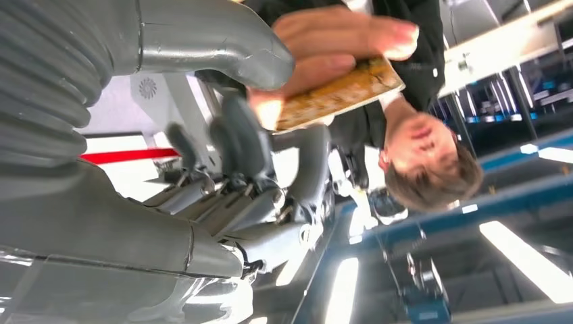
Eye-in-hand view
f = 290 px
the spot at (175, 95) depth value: 1.35 meters
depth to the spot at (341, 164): 1.96 meters
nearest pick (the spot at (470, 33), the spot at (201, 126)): the spot at (201, 126)
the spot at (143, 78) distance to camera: 1.35 meters
